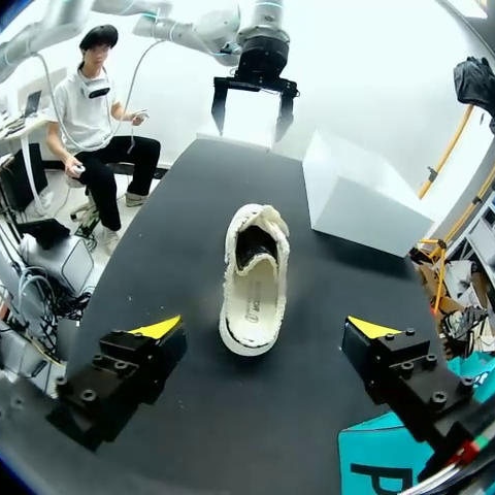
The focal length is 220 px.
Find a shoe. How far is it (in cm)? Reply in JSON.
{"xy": [253, 279], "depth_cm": 31.4}
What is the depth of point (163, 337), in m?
0.074
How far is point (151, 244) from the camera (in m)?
0.330
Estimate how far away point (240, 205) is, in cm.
46.5
